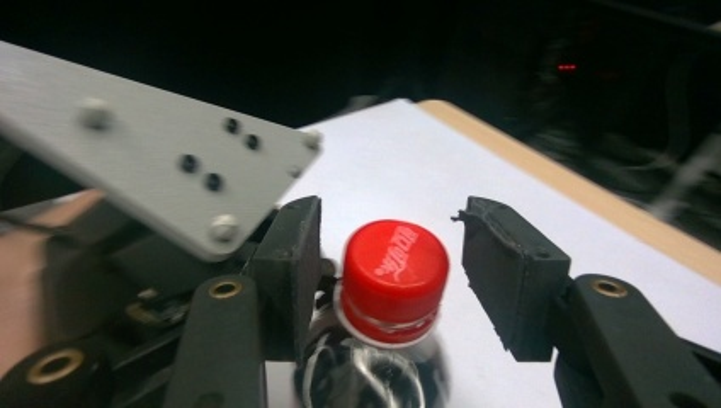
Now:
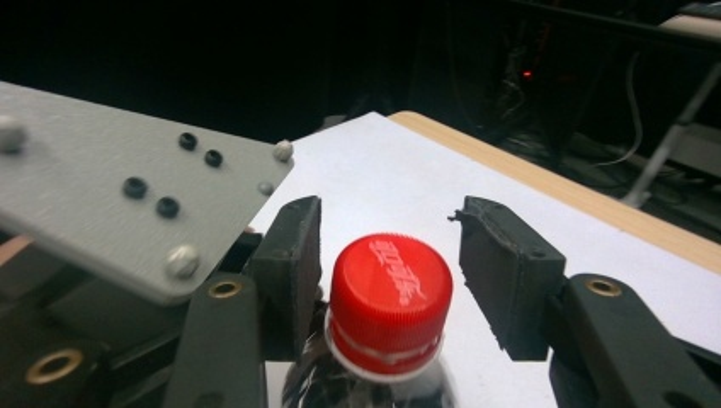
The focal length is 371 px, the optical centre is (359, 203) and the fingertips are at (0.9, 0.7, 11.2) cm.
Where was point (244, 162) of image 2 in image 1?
[277, 146]
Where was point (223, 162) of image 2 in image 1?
[260, 145]
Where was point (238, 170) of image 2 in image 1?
[273, 154]
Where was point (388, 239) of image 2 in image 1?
[397, 224]
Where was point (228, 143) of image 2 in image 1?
[265, 129]
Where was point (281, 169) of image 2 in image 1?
[310, 154]
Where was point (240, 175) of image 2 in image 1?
[274, 158]
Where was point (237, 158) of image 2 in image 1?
[272, 143]
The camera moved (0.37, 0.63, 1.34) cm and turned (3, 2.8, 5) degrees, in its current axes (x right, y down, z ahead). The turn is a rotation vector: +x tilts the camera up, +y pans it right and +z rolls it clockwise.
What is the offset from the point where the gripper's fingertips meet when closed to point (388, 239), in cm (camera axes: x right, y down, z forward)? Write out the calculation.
Same point in image 1: (397, 224)
Lens distortion: small
With the camera's turn undone = (397, 224) rotated by (-3, -2.8, -5) degrees = (381, 241)
Parallax in x = 381 − 388 = -7 px, too small to triangulate
Depth by eye ≈ 8.9 cm
Right of the camera = (x − centre x) × depth / focal length = (388 − 359) × 8.9 / 371 = 0.7 cm
Down from the camera = (y − centre y) × depth / focal length = (239 − 203) × 8.9 / 371 = 0.9 cm
Offset = (right, down, depth) − fingertips = (0.7, 0.9, 8.9) − (0.9, 0.7, 11.2) = (-0.2, 0.2, -2.3) cm
Would the fingertips close on that exact spot? yes
